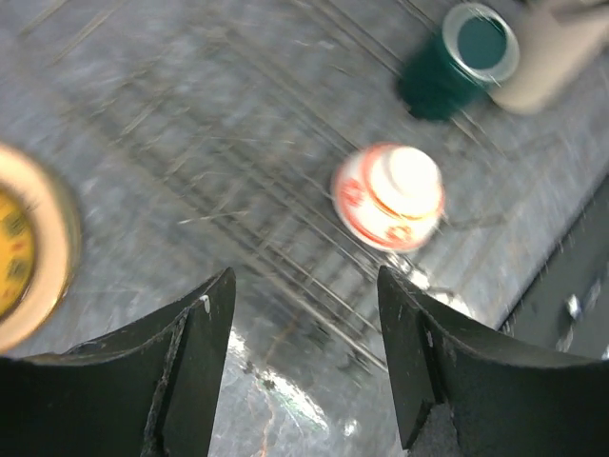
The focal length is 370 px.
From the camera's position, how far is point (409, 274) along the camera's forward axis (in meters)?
0.403

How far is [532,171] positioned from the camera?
17.32 inches

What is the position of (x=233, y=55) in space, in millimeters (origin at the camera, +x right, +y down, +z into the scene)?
(-83, -189, 403)

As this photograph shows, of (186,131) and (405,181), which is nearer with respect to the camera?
(405,181)

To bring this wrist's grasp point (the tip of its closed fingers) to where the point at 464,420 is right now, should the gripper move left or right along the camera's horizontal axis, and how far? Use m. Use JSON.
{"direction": "right", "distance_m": 0.030}

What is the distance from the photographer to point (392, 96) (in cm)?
42.5

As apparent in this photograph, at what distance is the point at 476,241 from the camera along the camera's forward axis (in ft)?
1.376

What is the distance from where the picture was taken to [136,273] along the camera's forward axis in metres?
0.365

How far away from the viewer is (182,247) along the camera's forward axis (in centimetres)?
37.4

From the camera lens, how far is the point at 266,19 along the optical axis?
0.414 m

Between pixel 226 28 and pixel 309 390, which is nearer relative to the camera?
pixel 309 390

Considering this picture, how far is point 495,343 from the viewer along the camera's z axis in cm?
7.5

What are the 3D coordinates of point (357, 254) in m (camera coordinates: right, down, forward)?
(0.050, 0.026, 0.396)

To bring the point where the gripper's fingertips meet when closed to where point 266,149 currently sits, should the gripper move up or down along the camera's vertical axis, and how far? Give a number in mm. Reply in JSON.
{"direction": "up", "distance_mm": 105}

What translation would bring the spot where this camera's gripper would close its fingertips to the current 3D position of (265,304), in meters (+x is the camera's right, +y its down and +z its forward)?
(-0.044, 0.057, 0.230)

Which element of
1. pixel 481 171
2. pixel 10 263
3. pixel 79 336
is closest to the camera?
pixel 10 263

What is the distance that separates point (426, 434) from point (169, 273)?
327 mm

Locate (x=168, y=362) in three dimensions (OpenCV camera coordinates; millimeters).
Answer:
(-31, 29, 80)

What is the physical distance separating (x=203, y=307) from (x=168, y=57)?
37.4cm

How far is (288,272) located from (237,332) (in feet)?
0.258

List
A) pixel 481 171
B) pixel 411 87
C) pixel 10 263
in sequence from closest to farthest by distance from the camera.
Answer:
pixel 10 263
pixel 411 87
pixel 481 171

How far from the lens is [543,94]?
40.5 centimetres

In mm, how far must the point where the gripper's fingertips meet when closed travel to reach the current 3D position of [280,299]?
239

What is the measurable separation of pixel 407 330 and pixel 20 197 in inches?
14.57

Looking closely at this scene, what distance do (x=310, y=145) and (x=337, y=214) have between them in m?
0.081

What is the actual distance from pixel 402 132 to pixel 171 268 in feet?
0.946

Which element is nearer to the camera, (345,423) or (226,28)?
(345,423)
